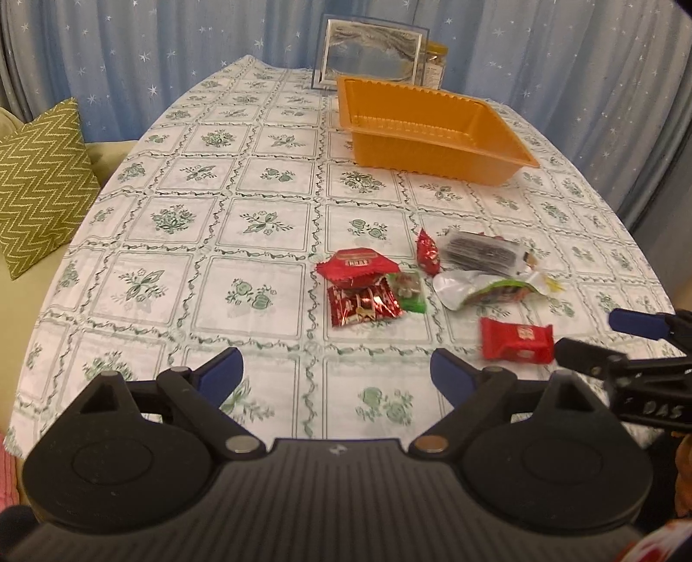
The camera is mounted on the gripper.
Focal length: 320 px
<question>Now find how far the silver-and-green pouch located at (486, 291) is from the small green sachet located at (409, 291). Use millimetres.</question>
<answer>65 mm or so.</answer>
<question>Find the distance between the surface at (414, 40) and the small red wrapper located at (427, 257). Use millimetres.</question>
<answer>About 510 mm.</answer>
<question>i need the depth for the small red wrapper located at (427, 257)
Use millimetres.</question>
<answer>The depth is 277 mm.</answer>
<question>Is the camera closer to the jar located at (434, 67) than to the puffed red packet located at (358, 267)?</question>
<answer>Nope</answer>
<question>How far into the scene is the surface at (242, 236), counting from the camera in millimetres?</question>
<answer>Roughly 292 mm.</answer>
<question>I want to know how far the jar located at (434, 67) is from the surface at (62, 282). Use millimetres.</question>
<answer>Somewhere around 747 mm.</answer>
<question>Tell me how far into the scene the surface at (414, 40) sits, measured from the camera. Use millimetres.</question>
<answer>Approximately 507 mm.</answer>
